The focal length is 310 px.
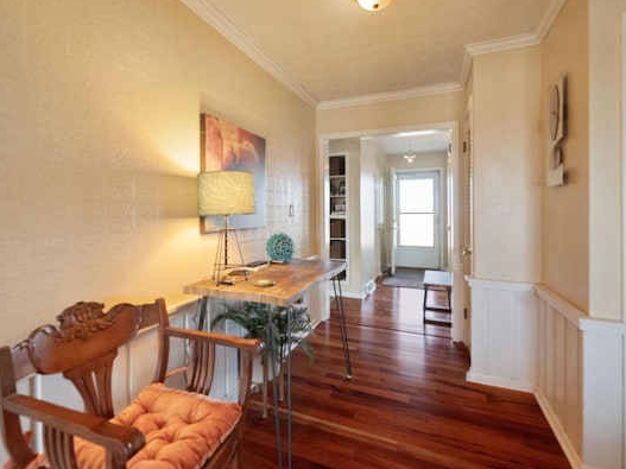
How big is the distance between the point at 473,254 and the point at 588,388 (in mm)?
1069

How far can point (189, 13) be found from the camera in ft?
5.55

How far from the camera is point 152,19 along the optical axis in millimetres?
1455

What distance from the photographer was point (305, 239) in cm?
329

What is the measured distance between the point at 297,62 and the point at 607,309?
8.13ft

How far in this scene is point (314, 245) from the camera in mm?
3514

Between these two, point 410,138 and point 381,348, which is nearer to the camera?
point 381,348

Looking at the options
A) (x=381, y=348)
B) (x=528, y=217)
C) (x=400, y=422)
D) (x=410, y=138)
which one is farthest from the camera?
(x=410, y=138)

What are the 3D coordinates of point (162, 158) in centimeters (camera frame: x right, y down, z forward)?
(-76, -38, 151)

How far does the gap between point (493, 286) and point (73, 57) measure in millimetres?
2751

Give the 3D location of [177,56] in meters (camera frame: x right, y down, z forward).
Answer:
(-0.73, -0.95, 1.61)

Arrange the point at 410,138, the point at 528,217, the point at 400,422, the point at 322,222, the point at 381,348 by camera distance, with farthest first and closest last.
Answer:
the point at 410,138, the point at 322,222, the point at 381,348, the point at 528,217, the point at 400,422

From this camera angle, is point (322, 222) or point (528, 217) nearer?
point (528, 217)

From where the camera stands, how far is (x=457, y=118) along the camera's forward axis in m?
3.06

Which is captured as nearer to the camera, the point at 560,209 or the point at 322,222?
the point at 560,209

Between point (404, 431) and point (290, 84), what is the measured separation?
2786mm

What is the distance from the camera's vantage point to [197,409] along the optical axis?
1105 millimetres

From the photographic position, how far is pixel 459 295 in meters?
3.07

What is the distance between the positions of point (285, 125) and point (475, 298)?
212 cm

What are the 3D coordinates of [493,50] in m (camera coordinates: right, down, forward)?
(1.30, -1.34, 2.34)

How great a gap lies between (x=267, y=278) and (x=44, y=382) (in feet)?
3.26

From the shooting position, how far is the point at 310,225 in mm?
3409

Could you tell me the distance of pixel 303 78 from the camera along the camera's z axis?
111 inches
